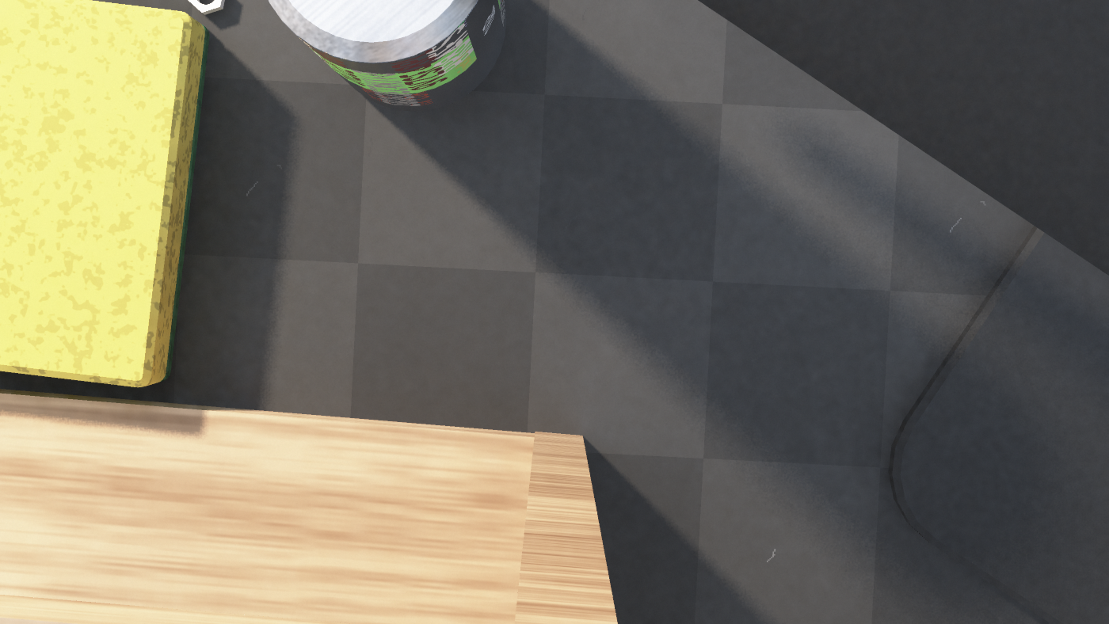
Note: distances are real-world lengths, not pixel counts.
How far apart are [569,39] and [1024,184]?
16.6 centimetres

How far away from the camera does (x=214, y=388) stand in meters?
0.542

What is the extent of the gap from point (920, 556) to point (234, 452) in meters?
0.202

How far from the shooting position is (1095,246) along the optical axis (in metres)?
0.437

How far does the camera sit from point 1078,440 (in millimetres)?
533

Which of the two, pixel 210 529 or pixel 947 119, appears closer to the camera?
pixel 947 119

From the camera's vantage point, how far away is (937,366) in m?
0.542

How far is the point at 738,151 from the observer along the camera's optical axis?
54.1cm

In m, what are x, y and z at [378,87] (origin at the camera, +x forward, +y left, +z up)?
(0.469, 0.045, 0.057)

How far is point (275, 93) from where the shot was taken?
540 millimetres

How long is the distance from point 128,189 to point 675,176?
0.513 feet

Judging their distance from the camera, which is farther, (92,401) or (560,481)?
(92,401)

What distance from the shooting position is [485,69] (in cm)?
51.9

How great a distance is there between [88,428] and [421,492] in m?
0.097

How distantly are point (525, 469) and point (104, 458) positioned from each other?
0.395 feet

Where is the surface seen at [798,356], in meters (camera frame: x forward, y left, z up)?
(0.542, -0.072, -0.013)

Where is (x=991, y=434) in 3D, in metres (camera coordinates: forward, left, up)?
(0.533, -0.126, -0.035)

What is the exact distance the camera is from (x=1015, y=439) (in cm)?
53.3

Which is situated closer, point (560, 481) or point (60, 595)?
point (560, 481)

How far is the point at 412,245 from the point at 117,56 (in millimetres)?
99

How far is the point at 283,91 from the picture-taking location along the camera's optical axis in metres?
0.540
